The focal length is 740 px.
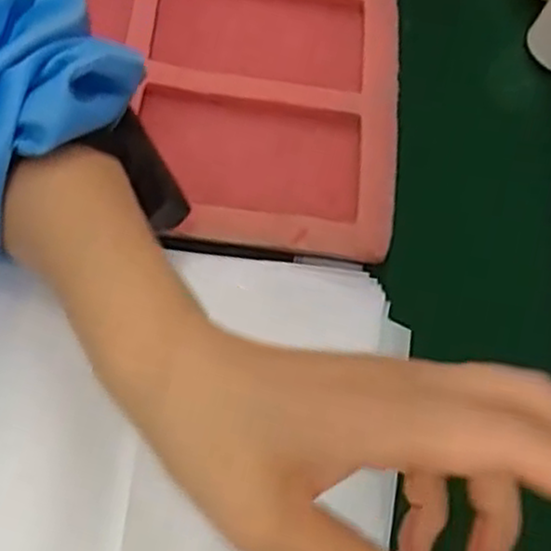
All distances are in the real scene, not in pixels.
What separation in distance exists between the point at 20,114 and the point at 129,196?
0.209 feet

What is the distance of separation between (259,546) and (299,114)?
11.47 inches

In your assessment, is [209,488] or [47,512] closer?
[209,488]

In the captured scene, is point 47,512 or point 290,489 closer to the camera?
point 290,489

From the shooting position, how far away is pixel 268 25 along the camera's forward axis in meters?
0.495

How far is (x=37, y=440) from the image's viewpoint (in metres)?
0.371

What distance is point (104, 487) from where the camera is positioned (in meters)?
0.364

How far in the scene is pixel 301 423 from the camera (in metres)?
0.232

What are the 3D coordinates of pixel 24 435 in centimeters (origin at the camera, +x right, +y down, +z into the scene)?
(-12.6, 8.0, 37.2)

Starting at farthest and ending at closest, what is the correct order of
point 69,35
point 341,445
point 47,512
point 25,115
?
point 47,512 > point 69,35 > point 25,115 > point 341,445

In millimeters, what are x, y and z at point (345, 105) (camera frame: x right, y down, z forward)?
(44, -108, 463)

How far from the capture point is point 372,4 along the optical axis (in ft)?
1.615

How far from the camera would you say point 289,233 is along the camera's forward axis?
43.6 centimetres

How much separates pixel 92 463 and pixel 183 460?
0.447ft

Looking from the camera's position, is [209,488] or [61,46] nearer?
[209,488]

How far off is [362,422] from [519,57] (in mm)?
452

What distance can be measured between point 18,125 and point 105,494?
0.601 feet

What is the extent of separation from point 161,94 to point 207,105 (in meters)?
0.030

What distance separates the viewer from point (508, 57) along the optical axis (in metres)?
0.593

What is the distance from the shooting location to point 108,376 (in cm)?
27.0

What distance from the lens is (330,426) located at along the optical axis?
9.01 inches

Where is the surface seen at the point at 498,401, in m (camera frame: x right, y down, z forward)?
(0.065, 0.036, 0.234)

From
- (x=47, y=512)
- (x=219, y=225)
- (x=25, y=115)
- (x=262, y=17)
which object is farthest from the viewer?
(x=262, y=17)
